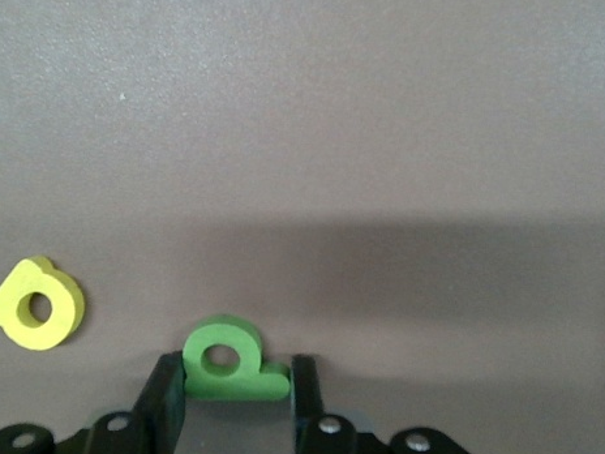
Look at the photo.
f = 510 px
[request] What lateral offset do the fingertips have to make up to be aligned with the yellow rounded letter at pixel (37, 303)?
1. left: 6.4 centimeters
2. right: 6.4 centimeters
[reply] 1. left: 6.4 centimeters
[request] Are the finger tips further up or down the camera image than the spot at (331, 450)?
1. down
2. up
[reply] 2. up
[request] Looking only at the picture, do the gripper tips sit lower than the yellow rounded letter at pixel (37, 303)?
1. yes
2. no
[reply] 1. yes
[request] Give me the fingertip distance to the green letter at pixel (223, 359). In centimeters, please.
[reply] 1.3 centimeters.
